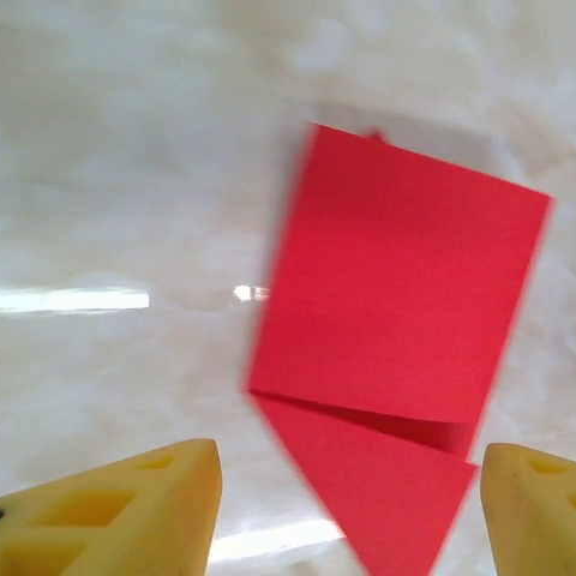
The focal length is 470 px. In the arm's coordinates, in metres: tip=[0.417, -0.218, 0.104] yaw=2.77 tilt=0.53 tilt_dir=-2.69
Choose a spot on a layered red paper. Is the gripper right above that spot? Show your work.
Layered red paper: pixel (408, 246)
Where the gripper would land: (264, 368)
Offset right in the image ≈ 0.049 m
Offset up in the image ≈ 0.045 m
Image right, in the arm's axes = (cos(yaw), sin(yaw)) = (cos(2.77), sin(2.77)) = (-0.932, 0.363)
Image up, in the arm's axes = (-sin(yaw), cos(yaw)) = (-0.363, -0.932)
Move = offset right * image right + offset up * image up = 0.049 * (-0.932, 0.363) + 0.045 * (-0.363, -0.932) = (-0.062, -0.024) m
New position = tip + move = (0.417, -0.218) + (-0.062, -0.024) = (0.355, -0.242) m
Length of the move = sqrt((-0.062)^2 + (-0.024)^2) = 0.066 m
Lined up (within 0.02 m)? 0.066 >= 0.02, so no
